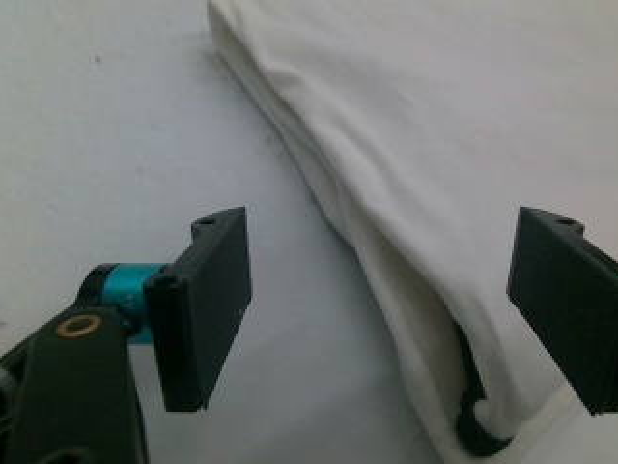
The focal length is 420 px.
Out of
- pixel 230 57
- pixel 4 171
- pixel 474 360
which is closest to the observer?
pixel 474 360

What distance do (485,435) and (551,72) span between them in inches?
7.28

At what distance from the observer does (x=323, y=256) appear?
0.13 metres

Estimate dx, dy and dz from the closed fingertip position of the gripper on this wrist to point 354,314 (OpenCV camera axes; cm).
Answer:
(-0.6, 2.2, 1.3)

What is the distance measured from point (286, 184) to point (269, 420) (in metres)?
0.07

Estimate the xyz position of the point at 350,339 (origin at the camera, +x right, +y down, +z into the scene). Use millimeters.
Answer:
(12, 31, 119)

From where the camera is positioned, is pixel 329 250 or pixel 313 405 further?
pixel 329 250

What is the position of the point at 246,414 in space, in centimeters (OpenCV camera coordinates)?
(-1.5, 4.5, 10.5)

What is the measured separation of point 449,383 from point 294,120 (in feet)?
0.30

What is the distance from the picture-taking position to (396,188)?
0.425ft

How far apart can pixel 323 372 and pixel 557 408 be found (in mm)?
66

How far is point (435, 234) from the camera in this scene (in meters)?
0.12

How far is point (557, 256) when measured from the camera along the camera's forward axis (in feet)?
0.26

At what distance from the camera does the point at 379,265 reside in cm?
10.7

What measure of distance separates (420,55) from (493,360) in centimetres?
13.8

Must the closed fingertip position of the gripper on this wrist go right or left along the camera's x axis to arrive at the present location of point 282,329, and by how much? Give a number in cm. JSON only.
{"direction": "left", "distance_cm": 2.6}

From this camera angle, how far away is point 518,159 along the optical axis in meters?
0.17

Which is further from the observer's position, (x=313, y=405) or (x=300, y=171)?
(x=300, y=171)

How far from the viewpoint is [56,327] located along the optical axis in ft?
0.22

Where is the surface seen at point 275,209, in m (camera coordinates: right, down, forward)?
(-0.010, -0.007, 0.135)

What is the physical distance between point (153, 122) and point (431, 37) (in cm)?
13.1

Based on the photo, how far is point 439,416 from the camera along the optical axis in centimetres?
9.5

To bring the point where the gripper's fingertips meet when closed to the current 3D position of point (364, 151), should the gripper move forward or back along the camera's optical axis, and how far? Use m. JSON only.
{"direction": "forward", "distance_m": 0.024}

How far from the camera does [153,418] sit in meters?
0.10

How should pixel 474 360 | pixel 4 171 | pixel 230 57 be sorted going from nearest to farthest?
pixel 474 360, pixel 4 171, pixel 230 57

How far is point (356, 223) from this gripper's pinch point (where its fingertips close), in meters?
0.008

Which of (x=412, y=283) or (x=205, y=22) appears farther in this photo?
(x=205, y=22)
